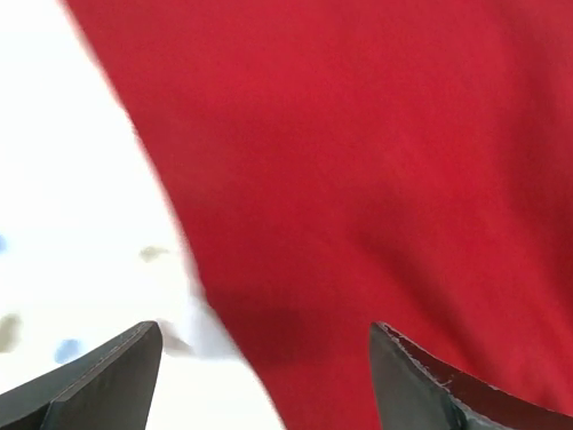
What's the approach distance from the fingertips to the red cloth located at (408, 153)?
76 mm
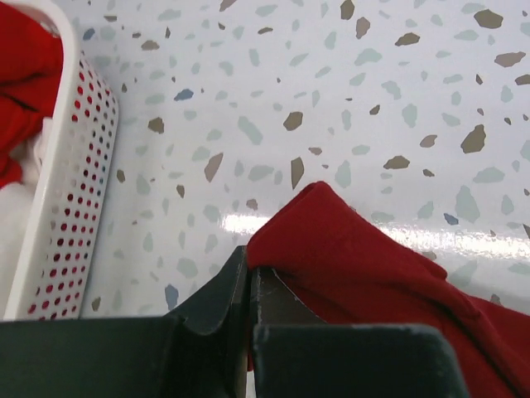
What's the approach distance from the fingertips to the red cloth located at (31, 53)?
166 mm
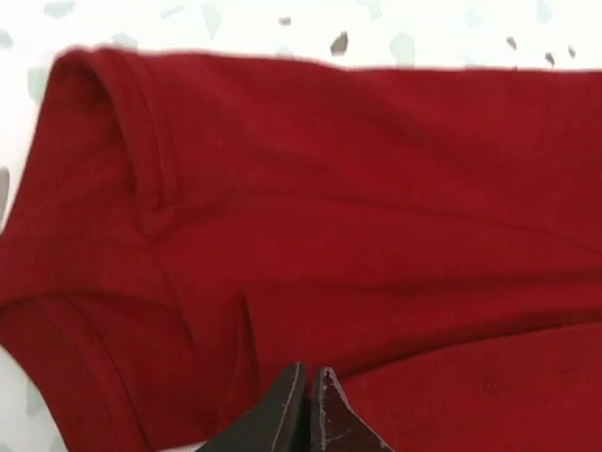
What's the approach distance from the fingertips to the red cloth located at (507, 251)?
73 mm
